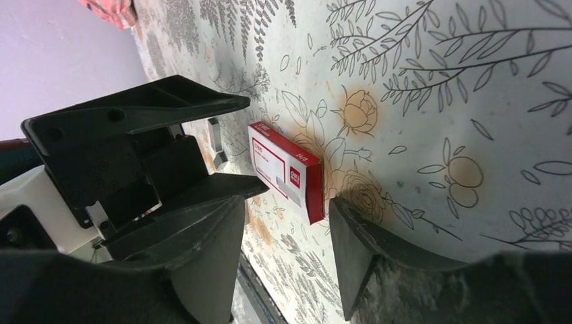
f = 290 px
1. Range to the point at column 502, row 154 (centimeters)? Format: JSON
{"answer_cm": 7.4}
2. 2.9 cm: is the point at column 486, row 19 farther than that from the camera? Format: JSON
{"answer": true}
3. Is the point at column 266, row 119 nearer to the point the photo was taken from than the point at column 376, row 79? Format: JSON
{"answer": false}
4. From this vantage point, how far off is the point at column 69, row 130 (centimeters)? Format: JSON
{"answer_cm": 16.5}
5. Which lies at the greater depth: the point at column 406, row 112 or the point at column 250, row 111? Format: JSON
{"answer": "point at column 250, row 111"}
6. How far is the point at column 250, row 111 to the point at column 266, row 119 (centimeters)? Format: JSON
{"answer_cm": 2.4}
